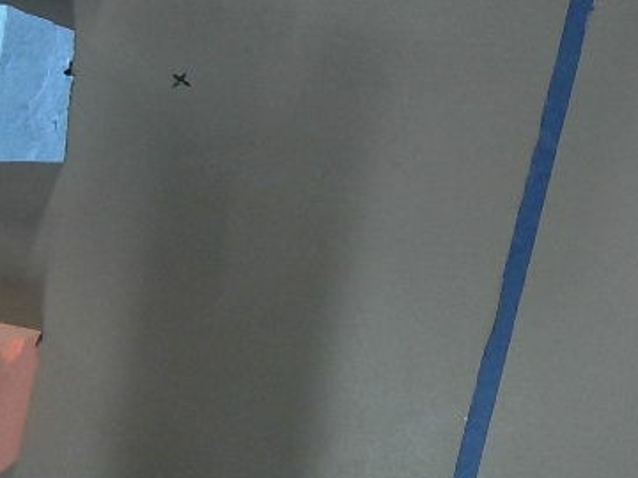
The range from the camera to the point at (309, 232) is 37 centimetres.
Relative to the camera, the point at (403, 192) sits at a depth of 36 centimetres.
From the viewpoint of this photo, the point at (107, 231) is 38 centimetres away.
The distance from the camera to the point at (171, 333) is 38 centimetres.
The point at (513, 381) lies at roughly 36 centimetres from the camera.
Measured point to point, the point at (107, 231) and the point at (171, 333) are 5 centimetres apart.
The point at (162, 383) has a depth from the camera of 38 centimetres.
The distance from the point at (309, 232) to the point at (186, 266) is 6 centimetres.
